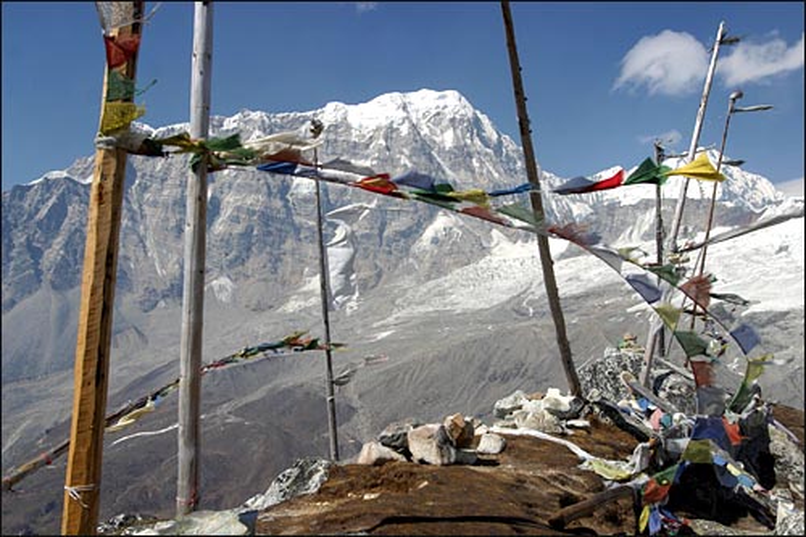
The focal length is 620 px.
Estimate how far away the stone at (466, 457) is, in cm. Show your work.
Edges: (455, 457), (478, 457)
True span ≈ 27.0 cm
Span in pixels = 478 − 455 = 23 px
Depth = focal length × true span ÷ span in pixels = 620 × 27.0 ÷ 23 = 727.8 cm
